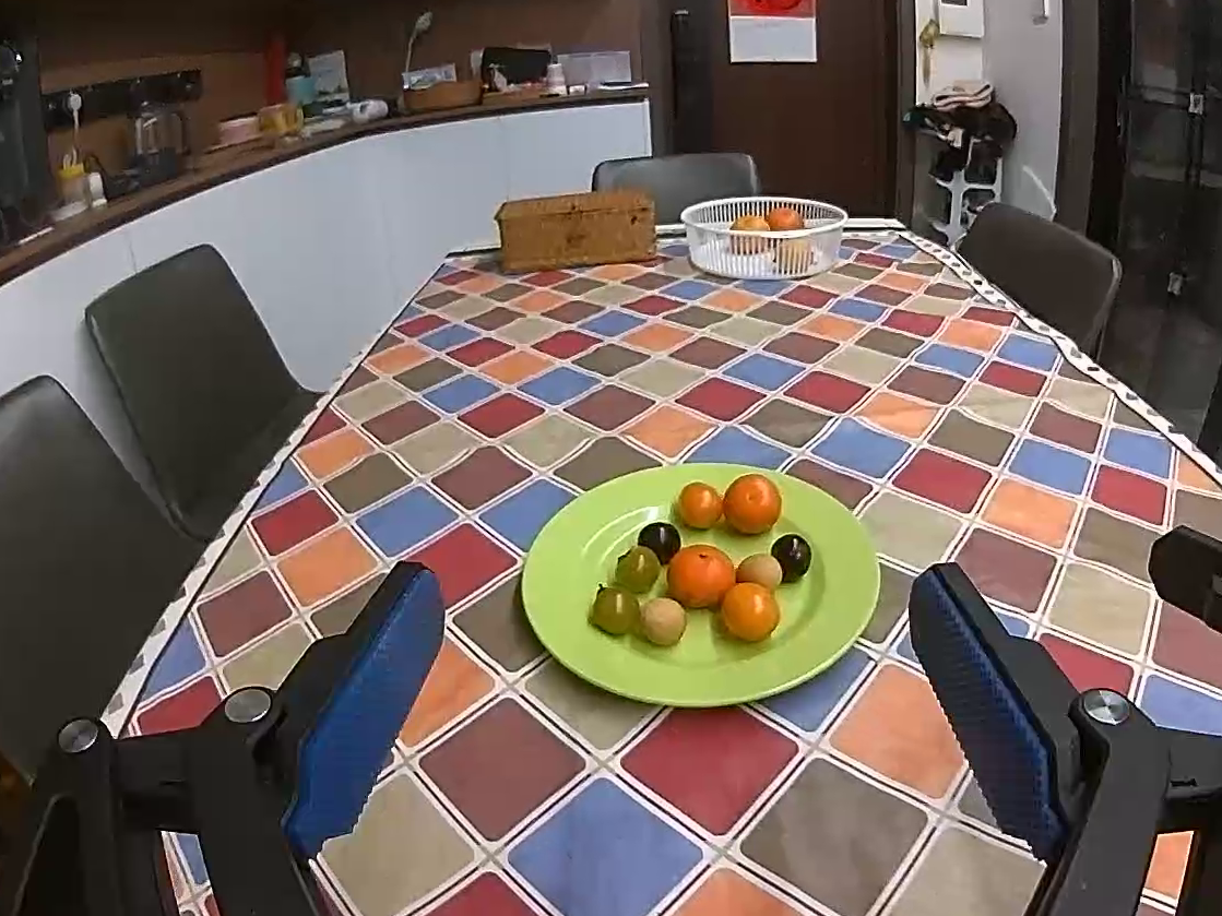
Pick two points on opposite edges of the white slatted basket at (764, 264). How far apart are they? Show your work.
Real size ≈ 23.9 cm
Opposite edges: (685, 238), (843, 238)
Size in the image = 843 - 685 = 158 px
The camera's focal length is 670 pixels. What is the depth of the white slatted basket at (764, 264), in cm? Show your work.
Distance = focal length · real size / size in the image = 670 · 23.9 / 158 = 101.3 cm
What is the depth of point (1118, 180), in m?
1.645
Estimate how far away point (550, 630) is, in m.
0.363
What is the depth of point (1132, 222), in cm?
162.8
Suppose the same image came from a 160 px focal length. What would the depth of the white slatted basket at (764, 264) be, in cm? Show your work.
Distance = focal length · real size / size in the image = 160 · 23.9 / 158 = 24.2 cm
